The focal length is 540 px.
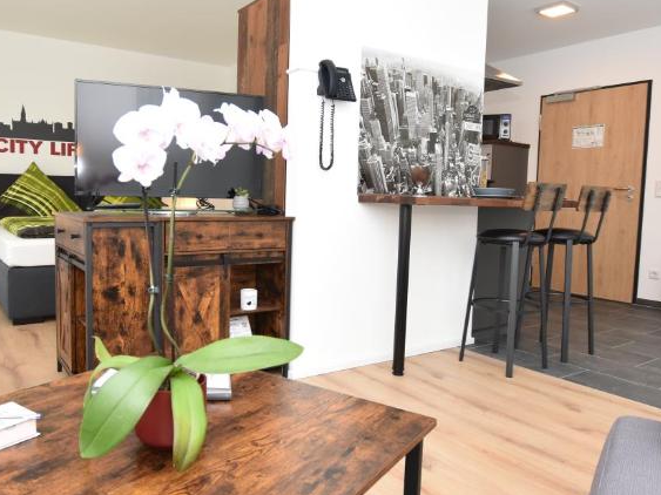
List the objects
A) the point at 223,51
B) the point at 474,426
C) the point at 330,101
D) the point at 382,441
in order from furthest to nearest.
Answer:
the point at 223,51
the point at 330,101
the point at 474,426
the point at 382,441

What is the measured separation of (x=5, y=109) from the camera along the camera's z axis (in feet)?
17.3

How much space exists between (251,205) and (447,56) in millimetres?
1488

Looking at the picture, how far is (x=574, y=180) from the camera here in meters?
5.84

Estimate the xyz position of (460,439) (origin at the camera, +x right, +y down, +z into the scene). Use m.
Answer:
(0.49, 0.74, 2.18)

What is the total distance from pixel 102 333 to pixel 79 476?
1.46 metres

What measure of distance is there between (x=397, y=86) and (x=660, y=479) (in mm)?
2421

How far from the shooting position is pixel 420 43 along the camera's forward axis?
3165 millimetres

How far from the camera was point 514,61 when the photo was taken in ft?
20.7

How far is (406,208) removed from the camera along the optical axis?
2866 mm

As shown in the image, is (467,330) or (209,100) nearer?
(209,100)

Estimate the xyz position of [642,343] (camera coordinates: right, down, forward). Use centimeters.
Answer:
(206, 64, 392)

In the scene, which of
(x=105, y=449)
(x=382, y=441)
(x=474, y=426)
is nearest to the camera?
(x=105, y=449)

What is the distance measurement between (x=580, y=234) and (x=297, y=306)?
181 centimetres

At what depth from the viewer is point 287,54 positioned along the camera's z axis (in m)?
2.88

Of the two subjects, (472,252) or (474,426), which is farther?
(472,252)

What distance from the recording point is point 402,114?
10.1 feet

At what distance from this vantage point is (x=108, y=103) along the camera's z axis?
2.42 metres

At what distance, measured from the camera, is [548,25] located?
203 inches

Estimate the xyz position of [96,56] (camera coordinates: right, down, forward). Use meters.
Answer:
(-2.61, -2.12, 5.78)

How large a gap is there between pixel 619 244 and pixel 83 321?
4934 millimetres

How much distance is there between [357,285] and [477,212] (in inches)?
45.6

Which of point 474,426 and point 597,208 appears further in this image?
point 597,208
